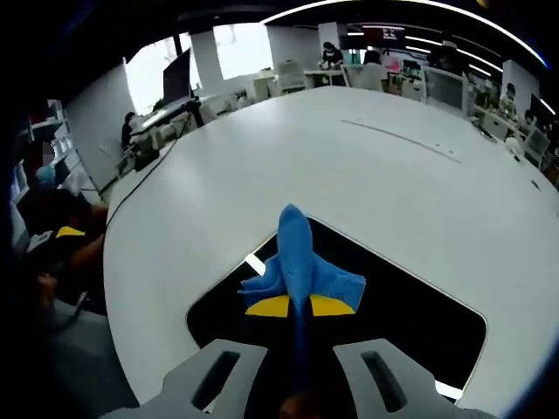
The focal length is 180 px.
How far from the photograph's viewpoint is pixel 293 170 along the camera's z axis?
258mm

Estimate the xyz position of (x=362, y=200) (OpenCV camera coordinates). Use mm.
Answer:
(81, -15, 199)

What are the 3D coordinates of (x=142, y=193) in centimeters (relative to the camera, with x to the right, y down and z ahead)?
(-31.5, -4.4, 30.1)

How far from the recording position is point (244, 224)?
0.196 m

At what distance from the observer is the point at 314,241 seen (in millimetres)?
163

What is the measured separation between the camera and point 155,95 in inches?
108.27

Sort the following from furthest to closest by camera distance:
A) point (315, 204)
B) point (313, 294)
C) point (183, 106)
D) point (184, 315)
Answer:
1. point (183, 106)
2. point (315, 204)
3. point (184, 315)
4. point (313, 294)

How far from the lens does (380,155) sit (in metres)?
0.263

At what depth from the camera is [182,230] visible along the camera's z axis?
0.203 metres

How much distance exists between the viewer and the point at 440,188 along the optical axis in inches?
7.69

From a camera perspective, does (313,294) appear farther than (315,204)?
No

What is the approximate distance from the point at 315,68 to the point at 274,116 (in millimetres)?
5895

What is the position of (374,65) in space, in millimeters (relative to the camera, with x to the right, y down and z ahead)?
(875, -1557, 1311)

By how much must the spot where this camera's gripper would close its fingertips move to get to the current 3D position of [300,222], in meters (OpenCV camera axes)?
(-0.004, -0.050, 0.000)

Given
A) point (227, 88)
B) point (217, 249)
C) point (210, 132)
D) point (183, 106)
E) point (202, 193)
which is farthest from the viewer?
point (227, 88)

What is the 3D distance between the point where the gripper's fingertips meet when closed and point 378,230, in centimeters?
9.4

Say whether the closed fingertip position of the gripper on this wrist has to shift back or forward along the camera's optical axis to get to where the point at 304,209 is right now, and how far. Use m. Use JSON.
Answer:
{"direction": "forward", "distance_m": 0.073}

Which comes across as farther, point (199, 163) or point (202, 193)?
point (199, 163)

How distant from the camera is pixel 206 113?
5.446 ft

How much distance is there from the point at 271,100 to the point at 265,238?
724 mm

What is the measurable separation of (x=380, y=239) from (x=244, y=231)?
0.445 feet

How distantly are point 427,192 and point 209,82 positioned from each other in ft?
17.134

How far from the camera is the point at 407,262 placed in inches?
5.41

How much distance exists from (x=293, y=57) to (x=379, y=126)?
5926 mm

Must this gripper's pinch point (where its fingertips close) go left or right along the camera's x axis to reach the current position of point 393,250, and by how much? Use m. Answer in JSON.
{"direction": "right", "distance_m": 0.083}

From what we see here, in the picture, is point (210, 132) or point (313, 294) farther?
point (210, 132)

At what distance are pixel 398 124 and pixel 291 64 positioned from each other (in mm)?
3646
